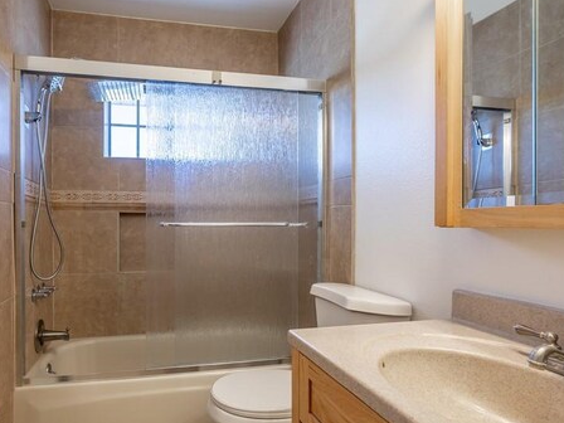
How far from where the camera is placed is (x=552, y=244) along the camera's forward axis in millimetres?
971

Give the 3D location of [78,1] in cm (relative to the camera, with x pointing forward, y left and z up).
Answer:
(222, 124, 127)

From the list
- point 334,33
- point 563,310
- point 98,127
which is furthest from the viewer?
point 98,127

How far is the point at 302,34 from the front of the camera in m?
2.35

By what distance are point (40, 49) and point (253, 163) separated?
1.38m

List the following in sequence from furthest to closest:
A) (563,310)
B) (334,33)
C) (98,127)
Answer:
(98,127) > (334,33) > (563,310)

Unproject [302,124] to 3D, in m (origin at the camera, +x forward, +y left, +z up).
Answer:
(2.05, -0.10, 0.46)

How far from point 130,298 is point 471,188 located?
2026mm

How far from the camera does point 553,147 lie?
3.16 ft

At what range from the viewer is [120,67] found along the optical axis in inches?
67.3

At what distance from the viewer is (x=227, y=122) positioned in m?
1.88

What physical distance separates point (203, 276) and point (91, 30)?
1.79 meters

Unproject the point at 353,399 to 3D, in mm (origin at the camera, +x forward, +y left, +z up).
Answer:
(726, -132, -360)

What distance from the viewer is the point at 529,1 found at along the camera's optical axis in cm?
103

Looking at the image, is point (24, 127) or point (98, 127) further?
point (98, 127)

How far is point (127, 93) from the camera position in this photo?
1964 millimetres

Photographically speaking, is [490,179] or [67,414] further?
[67,414]

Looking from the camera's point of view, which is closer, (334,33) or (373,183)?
(373,183)

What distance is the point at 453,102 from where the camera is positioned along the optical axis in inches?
46.8

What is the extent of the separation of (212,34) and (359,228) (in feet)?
5.77

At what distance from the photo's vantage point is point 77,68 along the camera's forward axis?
1.64 meters

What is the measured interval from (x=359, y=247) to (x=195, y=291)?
0.80m

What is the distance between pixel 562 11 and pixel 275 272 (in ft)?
4.62
